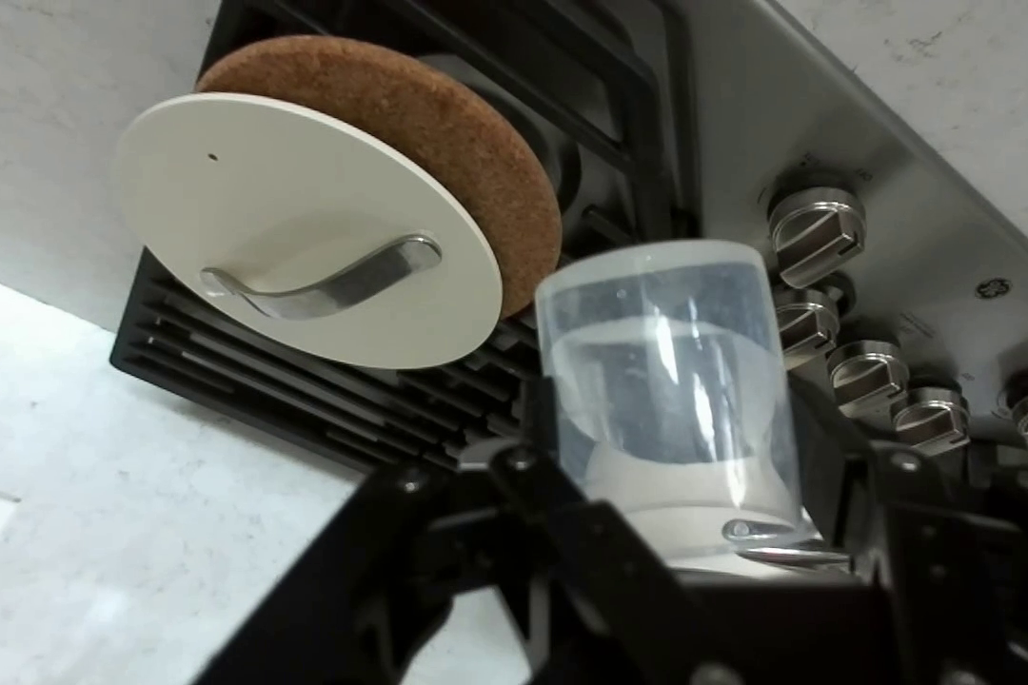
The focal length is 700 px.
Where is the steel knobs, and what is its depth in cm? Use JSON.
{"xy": [820, 233], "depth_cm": 31.8}
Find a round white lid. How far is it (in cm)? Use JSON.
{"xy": [285, 209], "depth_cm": 33.4}
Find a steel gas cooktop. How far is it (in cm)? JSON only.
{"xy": [924, 219], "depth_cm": 33.9}
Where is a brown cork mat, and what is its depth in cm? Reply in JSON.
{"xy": [466, 143], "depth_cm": 28.9}
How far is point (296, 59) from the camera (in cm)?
27.0
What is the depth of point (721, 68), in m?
0.300
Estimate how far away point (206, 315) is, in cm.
46.5
